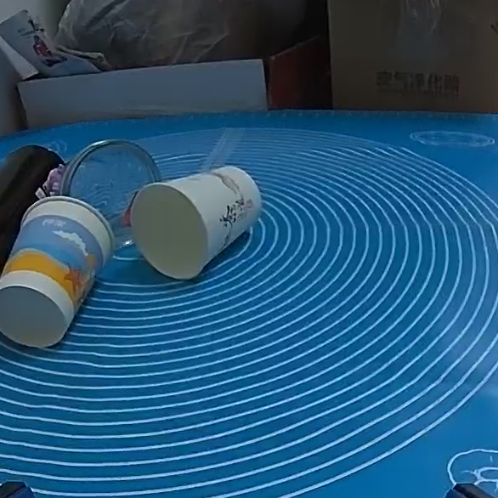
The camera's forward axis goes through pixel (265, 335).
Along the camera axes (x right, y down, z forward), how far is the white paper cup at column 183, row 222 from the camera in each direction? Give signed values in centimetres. (-4.8, -8.0, 41.9)
